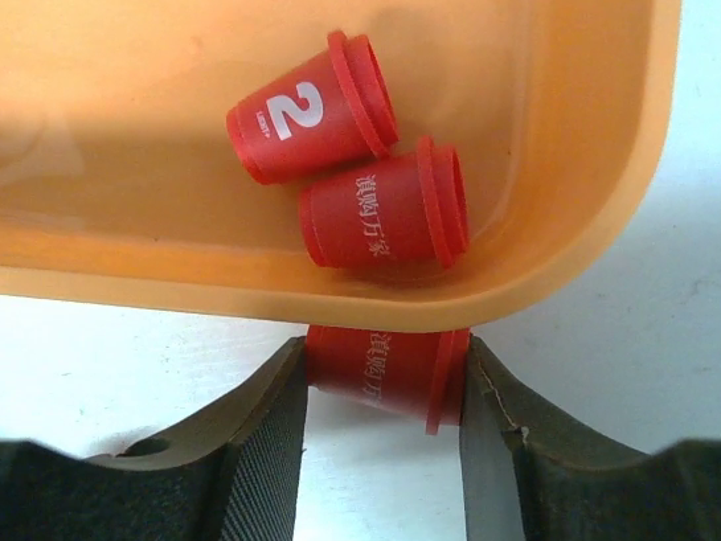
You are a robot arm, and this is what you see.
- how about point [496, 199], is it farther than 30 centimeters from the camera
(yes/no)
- no
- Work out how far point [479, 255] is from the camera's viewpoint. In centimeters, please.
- about 15.4 centimeters
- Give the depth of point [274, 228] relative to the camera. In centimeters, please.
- about 16.8 centimeters
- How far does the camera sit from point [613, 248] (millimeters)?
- about 161 millimeters
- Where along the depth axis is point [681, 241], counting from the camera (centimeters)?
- about 15.9 centimeters
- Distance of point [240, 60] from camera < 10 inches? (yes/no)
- yes
